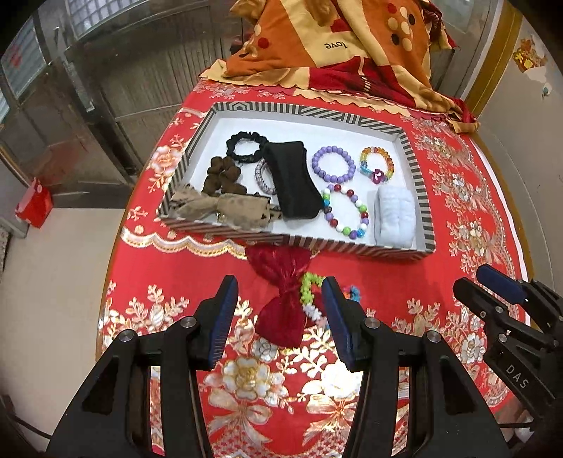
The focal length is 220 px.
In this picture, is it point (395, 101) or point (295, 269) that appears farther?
point (395, 101)

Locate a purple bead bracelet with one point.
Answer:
(333,164)

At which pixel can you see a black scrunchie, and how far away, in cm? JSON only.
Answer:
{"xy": [245, 146], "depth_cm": 31.0}

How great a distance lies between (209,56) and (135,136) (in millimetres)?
609

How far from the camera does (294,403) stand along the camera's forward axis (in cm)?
17.1

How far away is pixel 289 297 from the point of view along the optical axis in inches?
7.82

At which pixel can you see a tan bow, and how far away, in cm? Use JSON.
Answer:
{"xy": [225, 210], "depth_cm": 22.4}

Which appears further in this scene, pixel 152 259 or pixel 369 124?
pixel 369 124

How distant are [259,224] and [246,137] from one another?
0.164m

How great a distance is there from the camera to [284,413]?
0.166 m

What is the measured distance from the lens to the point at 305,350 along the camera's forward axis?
0.648 feet

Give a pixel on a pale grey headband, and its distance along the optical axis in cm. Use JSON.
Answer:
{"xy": [394, 215], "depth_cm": 22.8}

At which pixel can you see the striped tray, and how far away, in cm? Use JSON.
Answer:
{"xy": [398, 248], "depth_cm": 20.6}

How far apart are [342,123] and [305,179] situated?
15.9 centimetres

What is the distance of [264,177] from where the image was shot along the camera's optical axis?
0.284 metres

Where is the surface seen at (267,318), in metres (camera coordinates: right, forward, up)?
(-0.010, 0.184, -0.079)

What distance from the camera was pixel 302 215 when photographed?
0.241 meters

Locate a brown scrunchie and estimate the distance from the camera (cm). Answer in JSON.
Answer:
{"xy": [223, 176], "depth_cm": 26.0}

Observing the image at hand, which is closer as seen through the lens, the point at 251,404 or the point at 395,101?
the point at 251,404

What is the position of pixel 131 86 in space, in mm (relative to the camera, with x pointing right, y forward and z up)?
(-620, 606, 605)

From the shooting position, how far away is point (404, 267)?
0.237 meters

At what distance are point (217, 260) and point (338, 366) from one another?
0.178 m

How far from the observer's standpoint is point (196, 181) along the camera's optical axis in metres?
0.280
